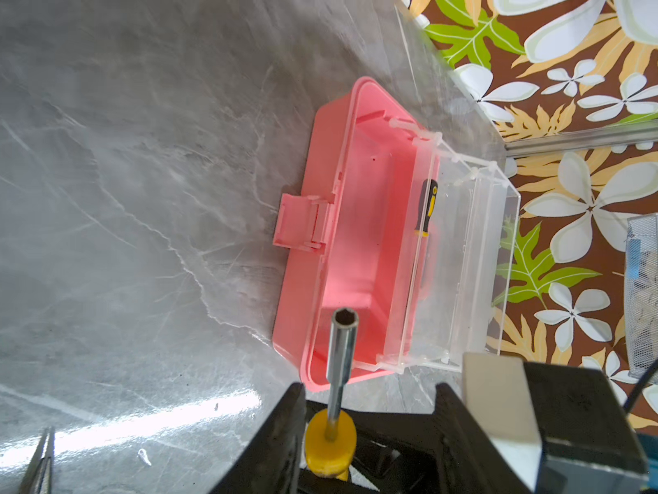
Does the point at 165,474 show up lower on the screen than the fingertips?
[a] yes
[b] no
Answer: [a] yes
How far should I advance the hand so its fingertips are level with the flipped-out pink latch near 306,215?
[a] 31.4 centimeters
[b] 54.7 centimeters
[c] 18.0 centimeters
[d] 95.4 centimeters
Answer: [c] 18.0 centimeters
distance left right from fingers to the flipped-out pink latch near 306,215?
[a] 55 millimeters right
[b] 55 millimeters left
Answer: [b] 55 millimeters left
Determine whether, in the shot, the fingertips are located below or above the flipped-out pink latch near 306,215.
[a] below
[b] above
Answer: [a] below
